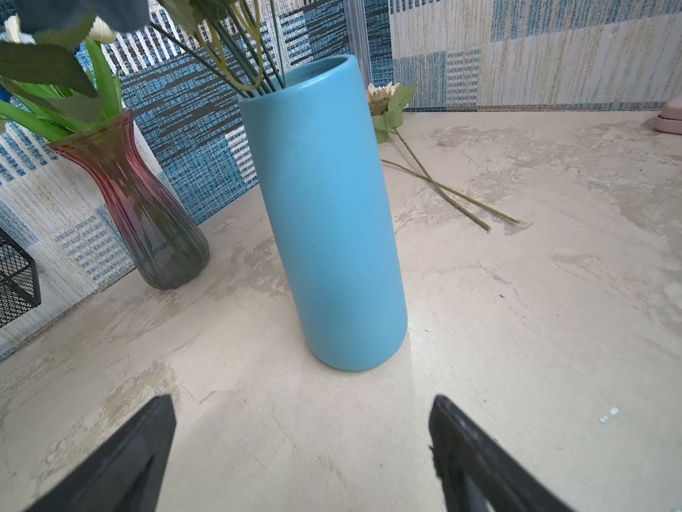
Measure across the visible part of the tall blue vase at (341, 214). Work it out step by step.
Actual size: about 7.8 cm
Opposite edges: (273, 233), (388, 202)
Apparent size = sqrt((388 - 273)^2 + (233 - 202)^2) = 119 px
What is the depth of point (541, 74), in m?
0.520
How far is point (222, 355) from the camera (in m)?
0.310
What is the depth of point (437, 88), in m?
0.665
